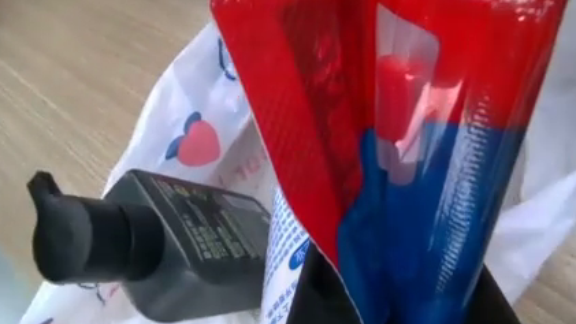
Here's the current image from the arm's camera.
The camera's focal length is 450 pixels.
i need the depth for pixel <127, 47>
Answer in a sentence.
It's 14.5 inches away.
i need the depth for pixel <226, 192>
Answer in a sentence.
It's 9.9 inches away.
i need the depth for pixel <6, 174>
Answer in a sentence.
It's 16.0 inches away.
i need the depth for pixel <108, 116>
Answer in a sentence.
It's 14.2 inches away.
